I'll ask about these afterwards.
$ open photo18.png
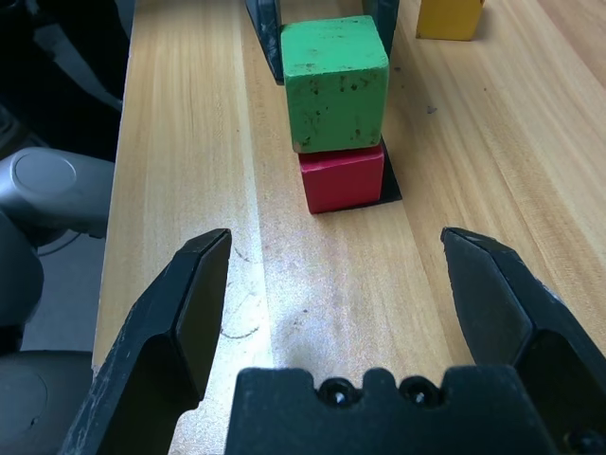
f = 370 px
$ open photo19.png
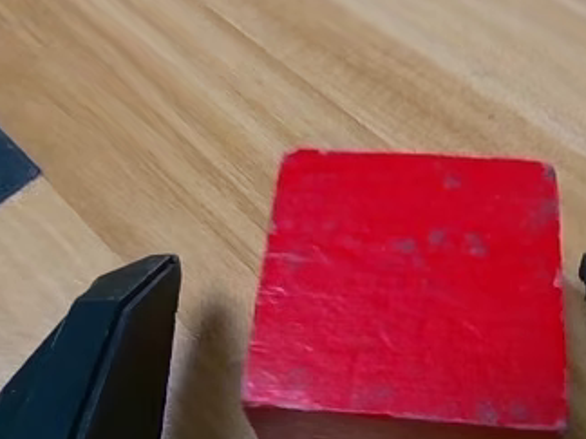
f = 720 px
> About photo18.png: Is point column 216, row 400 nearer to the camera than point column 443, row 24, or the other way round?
Measured from the camera, the closer of point column 443, row 24 and point column 216, row 400 is point column 216, row 400.
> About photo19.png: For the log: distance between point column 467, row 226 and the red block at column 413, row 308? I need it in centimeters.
The Euclidean distance from point column 467, row 226 to the red block at column 413, row 308 measures 1.4 centimeters.
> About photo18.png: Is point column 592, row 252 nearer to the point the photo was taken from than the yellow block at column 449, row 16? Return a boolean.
true
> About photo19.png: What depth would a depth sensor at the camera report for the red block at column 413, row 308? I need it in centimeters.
The photo places the red block at column 413, row 308 at a depth of 8.6 centimeters.
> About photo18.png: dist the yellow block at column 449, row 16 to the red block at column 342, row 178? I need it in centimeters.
The direct distance between the yellow block at column 449, row 16 and the red block at column 342, row 178 works out to 15.4 centimeters.
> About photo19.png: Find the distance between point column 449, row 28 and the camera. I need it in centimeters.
Measured from the camera, point column 449, row 28 is 16.7 centimeters away.
